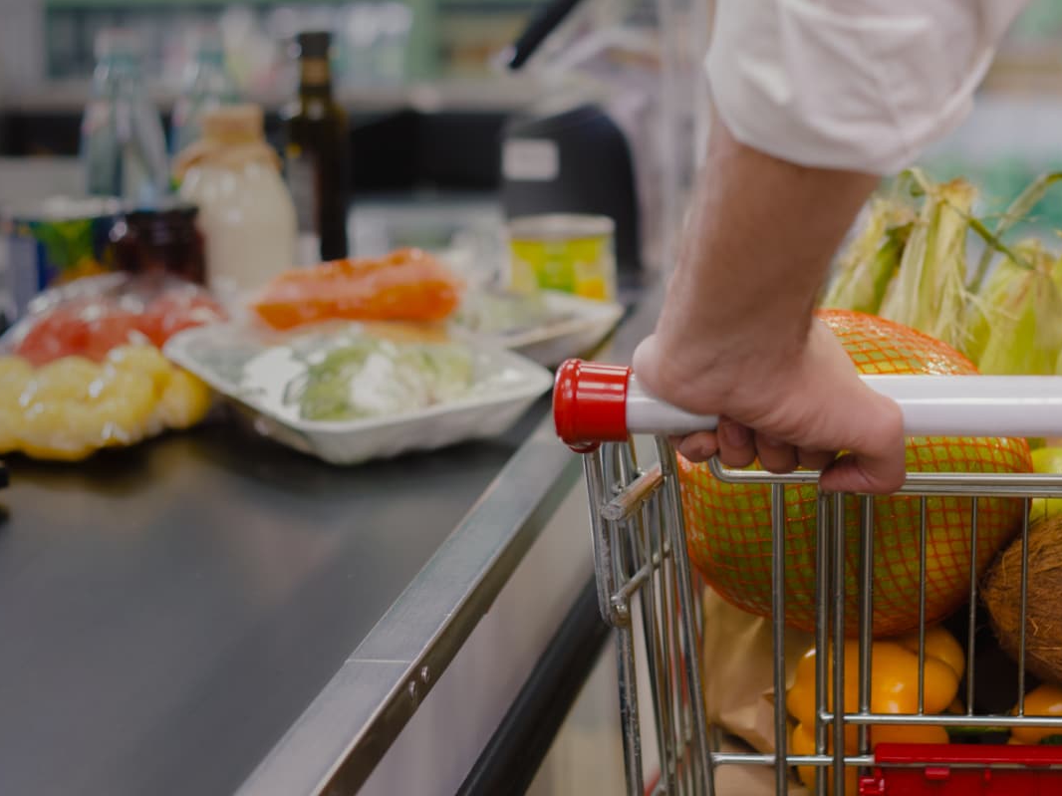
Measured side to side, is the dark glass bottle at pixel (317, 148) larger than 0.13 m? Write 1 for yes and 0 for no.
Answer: 0
